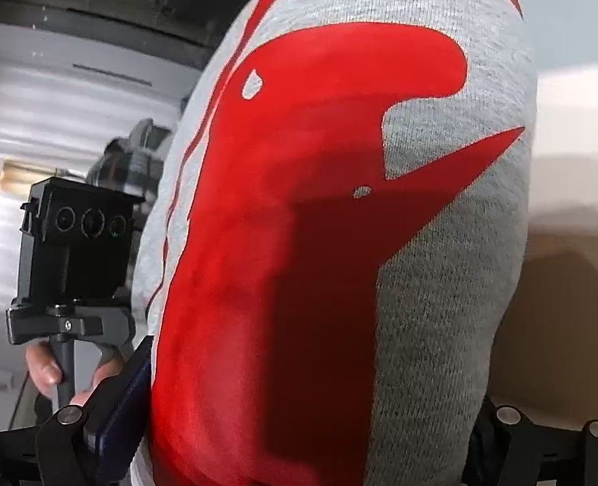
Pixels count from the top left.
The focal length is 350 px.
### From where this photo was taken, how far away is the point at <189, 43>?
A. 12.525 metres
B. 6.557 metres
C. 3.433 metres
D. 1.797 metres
D.

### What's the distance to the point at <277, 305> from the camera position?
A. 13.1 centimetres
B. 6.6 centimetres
B.

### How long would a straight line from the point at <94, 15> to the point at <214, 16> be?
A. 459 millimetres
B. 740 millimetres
B.

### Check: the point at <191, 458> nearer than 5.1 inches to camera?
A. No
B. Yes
B.

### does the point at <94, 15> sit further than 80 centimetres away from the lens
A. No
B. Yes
B.

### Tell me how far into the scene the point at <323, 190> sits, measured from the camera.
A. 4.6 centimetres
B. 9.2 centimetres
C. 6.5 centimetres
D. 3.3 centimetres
C.

